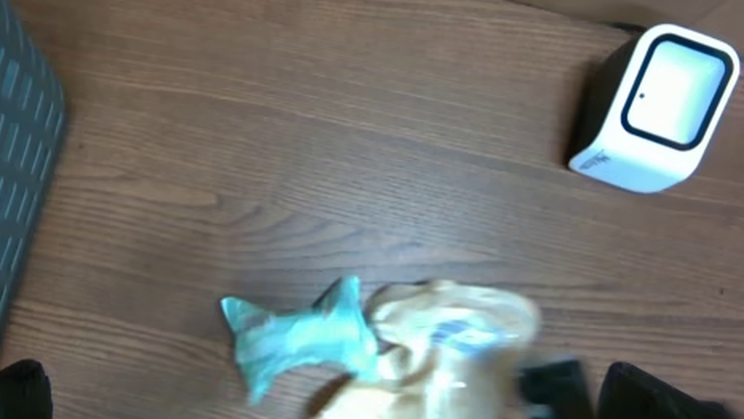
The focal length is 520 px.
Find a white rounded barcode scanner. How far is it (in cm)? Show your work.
Position in the image: (660, 88)
Edges: (625, 187), (682, 28)
Size in the image = √((682 − 625)² + (187 − 28)²) = 169 px
Actual size ≈ 13.9 cm
Distance from the camera = focal length × actual size / size in the image = 520 × 13.9 / 169 = 42.8 cm
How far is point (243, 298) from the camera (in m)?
0.45
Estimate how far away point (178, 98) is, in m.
0.47
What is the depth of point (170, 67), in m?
0.47
